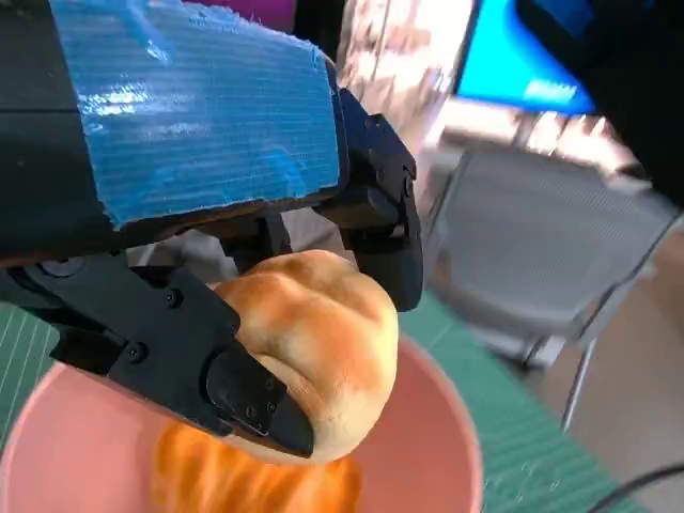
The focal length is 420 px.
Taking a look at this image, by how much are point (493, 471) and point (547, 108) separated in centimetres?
108.6

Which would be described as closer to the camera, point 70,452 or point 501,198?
point 70,452

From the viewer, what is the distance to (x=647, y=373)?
160.6 cm

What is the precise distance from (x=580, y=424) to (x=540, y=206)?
2.616ft

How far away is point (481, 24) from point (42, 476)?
3.881 feet

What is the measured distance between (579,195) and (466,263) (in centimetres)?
29.8

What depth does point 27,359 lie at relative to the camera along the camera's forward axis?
12.32 inches

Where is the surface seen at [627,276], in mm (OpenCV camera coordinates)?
(666, 39, 963)

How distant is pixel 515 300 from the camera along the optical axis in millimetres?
1069

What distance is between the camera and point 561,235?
953 millimetres

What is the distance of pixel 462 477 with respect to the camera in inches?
7.51

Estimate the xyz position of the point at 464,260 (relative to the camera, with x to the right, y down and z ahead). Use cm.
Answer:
(31.3, 0.2, 106.2)

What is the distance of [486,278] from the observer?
3.493 ft

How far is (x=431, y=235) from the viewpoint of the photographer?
1051mm

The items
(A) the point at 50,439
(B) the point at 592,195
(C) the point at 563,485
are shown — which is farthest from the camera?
(B) the point at 592,195

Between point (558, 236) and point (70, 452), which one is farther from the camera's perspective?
point (558, 236)

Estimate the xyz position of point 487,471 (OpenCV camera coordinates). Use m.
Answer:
(0.106, 0.152, 0.298)

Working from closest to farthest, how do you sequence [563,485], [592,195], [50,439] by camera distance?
[50,439], [563,485], [592,195]

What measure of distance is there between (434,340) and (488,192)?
2.067 feet

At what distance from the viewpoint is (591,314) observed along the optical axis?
1058 millimetres

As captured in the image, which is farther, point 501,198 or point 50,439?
point 501,198

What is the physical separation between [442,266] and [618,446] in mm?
810

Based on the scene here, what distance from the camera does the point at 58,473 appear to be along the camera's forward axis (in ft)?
0.535
